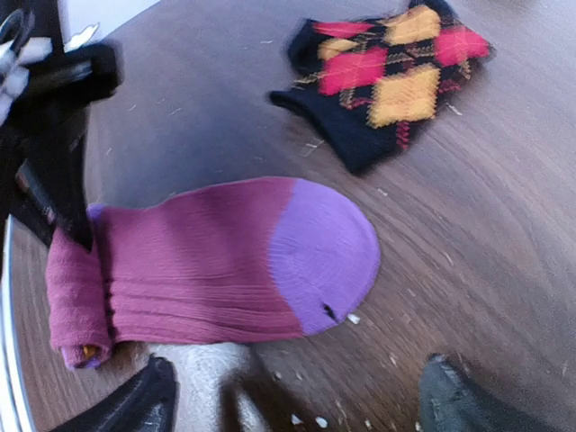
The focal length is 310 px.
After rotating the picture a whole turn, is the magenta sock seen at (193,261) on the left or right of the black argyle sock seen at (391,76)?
left
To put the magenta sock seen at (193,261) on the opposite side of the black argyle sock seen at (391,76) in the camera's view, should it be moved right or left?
right
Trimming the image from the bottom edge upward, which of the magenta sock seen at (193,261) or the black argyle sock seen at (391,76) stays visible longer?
the black argyle sock
